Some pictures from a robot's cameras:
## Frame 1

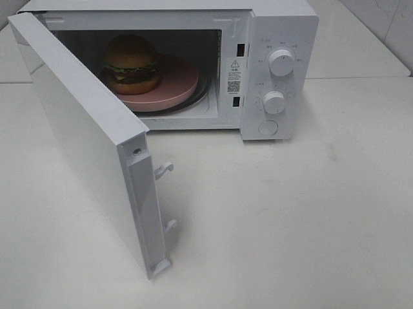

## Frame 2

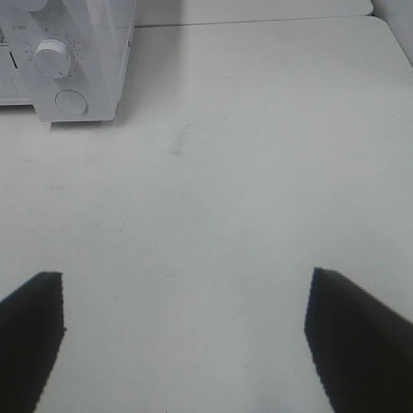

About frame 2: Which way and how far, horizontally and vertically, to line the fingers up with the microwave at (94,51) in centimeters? 8.7 to the left, then 4.7 up
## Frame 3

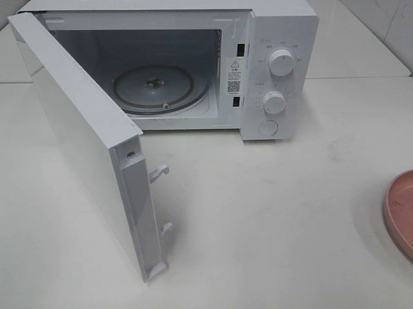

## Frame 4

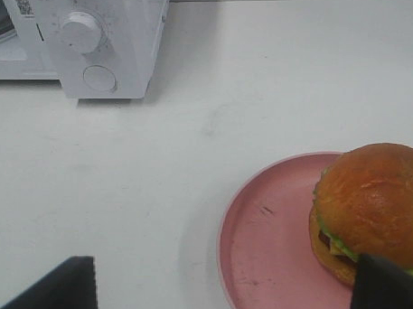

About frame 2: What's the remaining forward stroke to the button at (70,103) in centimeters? 40.6
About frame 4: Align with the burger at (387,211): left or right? right
